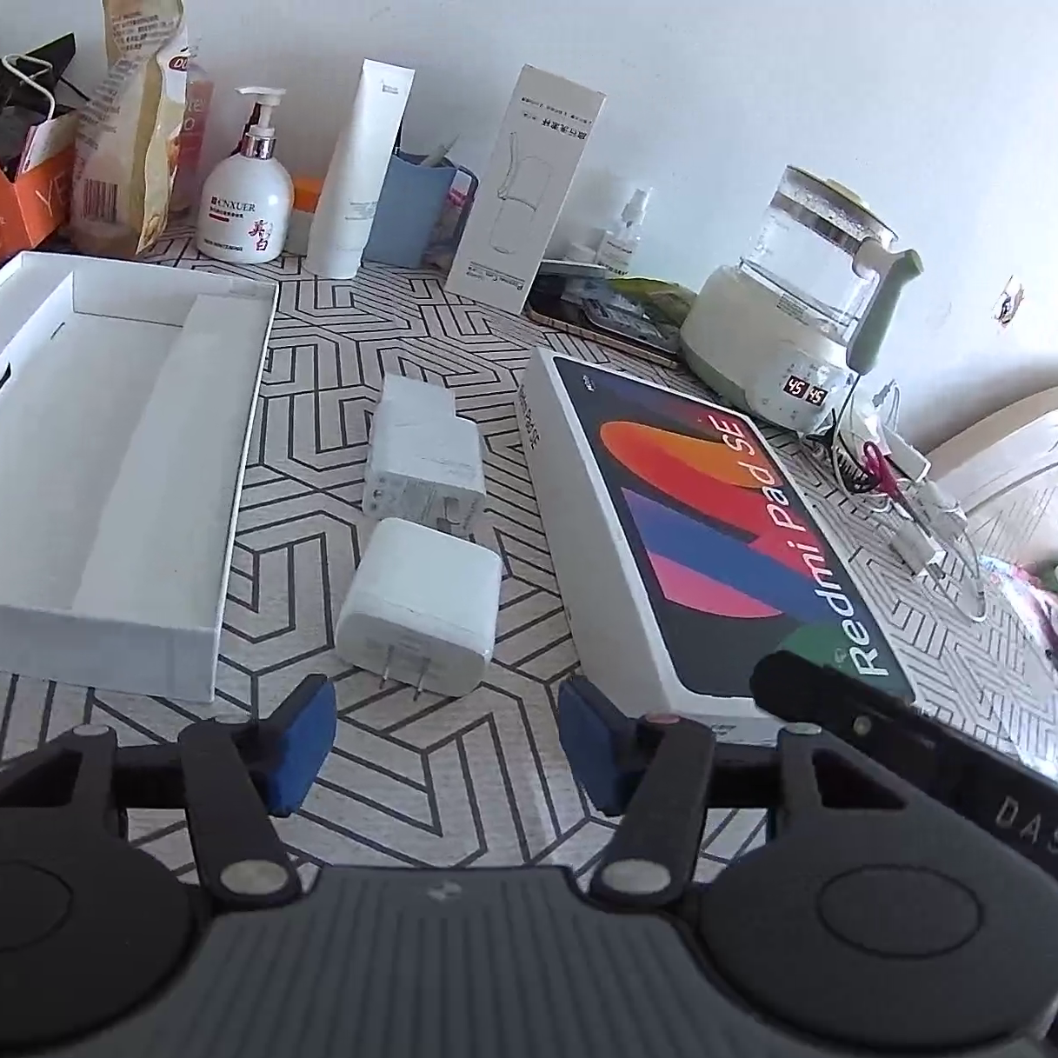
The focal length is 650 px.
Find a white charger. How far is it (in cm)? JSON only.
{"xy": [416, 622], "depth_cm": 21.3}
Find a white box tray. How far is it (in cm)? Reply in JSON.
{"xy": [30, 504], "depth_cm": 22.8}
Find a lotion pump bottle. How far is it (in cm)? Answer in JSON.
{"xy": [248, 194], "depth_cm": 42.9}
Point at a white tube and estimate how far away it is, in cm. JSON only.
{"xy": [358, 166], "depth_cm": 43.0}
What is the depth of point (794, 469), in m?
0.507
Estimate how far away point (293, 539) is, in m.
0.266
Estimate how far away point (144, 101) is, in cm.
31.2
